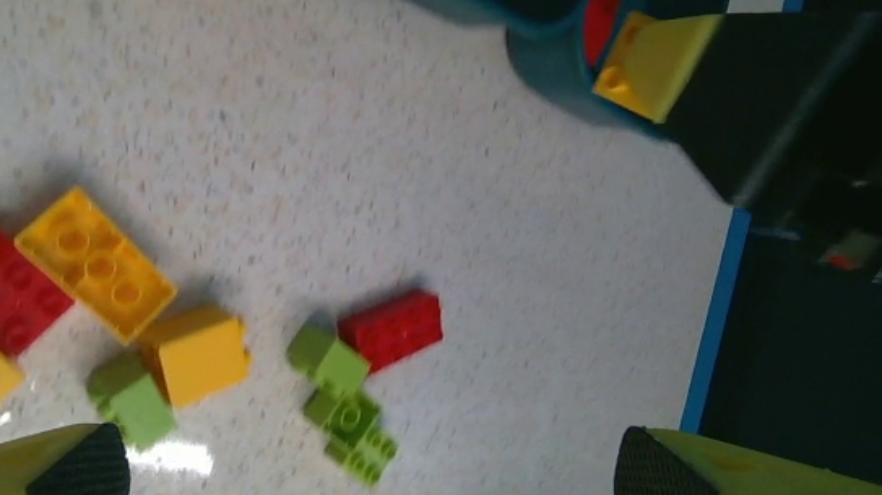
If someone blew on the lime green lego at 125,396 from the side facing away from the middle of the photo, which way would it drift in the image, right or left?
right
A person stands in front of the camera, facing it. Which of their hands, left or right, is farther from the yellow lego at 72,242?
left
